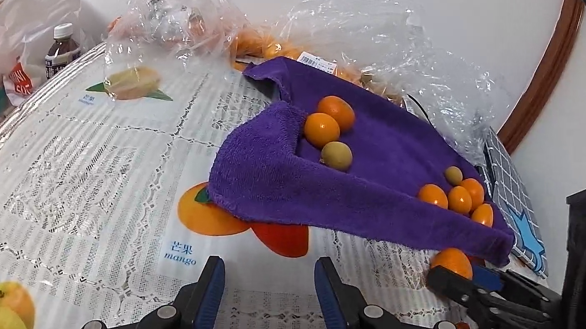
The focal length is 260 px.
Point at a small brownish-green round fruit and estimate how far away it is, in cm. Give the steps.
Pixel: (337, 156)
Endpoints: (322, 150), (352, 160)
Size in pixels = √((352 − 322)² + (160 − 150)²) = 32 px
Physical size ≈ 2.6 cm
Distance = focal length × physical size ÷ size in pixels = 260 × 2.6 ÷ 32 = 21.1 cm
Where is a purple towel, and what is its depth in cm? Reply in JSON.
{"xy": [268, 175], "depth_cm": 14.7}
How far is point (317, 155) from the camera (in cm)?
21.6
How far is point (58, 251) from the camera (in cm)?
9.8
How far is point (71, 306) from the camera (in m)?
0.09
